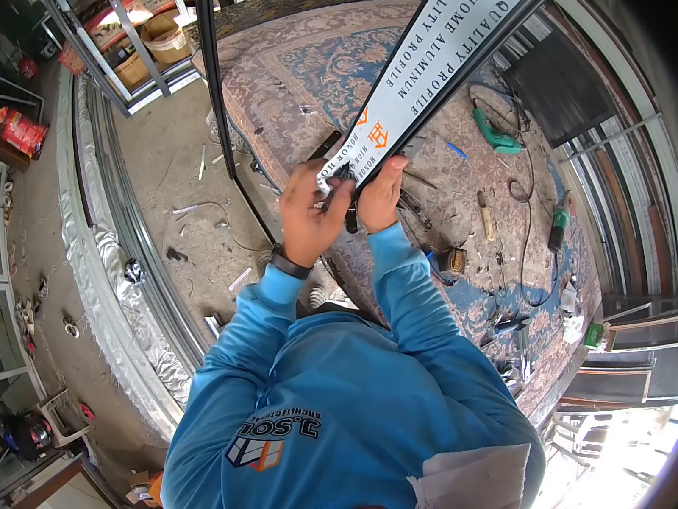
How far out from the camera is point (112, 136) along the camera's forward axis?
49.33 inches

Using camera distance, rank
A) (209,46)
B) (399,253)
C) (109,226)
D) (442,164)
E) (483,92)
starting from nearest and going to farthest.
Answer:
(399,253) < (209,46) < (442,164) < (483,92) < (109,226)

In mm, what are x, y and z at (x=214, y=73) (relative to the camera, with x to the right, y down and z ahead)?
(-373, -574, 600)

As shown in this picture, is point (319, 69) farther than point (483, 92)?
No

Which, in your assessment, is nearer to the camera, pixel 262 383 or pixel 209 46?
pixel 262 383

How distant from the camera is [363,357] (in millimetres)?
361

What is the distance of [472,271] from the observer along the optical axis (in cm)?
73.9

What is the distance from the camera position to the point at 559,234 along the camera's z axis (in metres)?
0.789

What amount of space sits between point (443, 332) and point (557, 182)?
1.159m

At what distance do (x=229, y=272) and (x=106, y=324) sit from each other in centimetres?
95.3

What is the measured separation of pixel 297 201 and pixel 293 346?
0.261m

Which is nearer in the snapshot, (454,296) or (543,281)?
(454,296)

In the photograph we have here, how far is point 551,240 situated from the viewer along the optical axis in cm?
82.5

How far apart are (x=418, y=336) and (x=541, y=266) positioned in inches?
32.86

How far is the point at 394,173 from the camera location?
296 mm

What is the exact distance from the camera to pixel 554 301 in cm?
80.6

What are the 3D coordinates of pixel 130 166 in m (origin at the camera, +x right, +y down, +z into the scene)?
(-1.391, -0.618, 1.270)

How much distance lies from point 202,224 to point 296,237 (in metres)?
1.230

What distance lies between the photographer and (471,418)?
193 millimetres

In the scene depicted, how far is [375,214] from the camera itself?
338mm

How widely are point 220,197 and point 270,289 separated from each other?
3.965ft

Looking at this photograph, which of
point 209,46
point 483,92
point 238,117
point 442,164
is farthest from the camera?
point 483,92

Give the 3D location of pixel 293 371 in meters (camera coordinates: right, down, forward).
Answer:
(-0.069, 0.184, 0.377)
